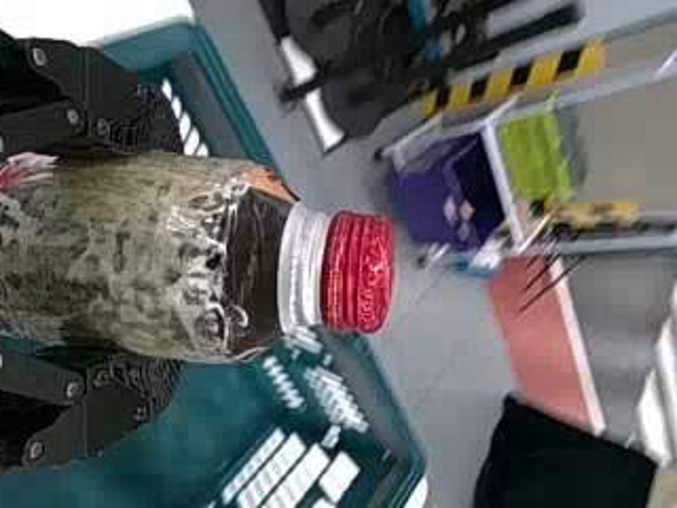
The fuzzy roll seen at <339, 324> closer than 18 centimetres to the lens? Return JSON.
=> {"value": null}
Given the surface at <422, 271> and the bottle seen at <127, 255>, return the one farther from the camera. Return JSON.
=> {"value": "surface at <422, 271>"}
